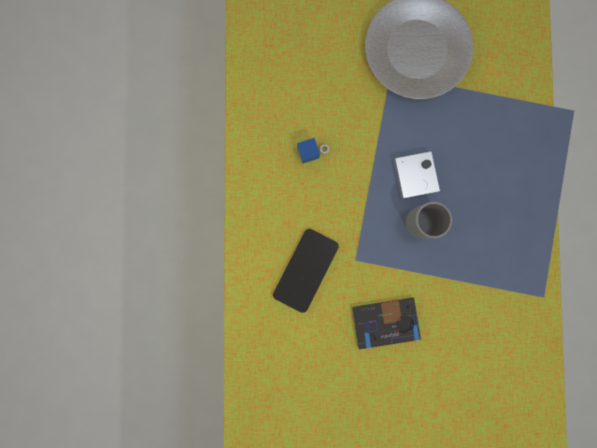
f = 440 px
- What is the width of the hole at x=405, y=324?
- 3.3 cm
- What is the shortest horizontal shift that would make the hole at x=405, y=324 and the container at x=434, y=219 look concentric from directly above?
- 18.6 cm
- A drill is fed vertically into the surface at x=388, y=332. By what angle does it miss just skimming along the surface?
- 90°
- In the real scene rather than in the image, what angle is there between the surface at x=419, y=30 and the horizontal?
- 0°
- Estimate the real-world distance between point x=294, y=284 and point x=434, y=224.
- 27.8 cm
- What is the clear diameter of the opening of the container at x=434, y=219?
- 5.5 cm
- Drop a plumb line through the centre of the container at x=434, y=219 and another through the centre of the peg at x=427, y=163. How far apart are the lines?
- 10.4 cm
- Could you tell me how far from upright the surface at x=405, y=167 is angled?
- 89°
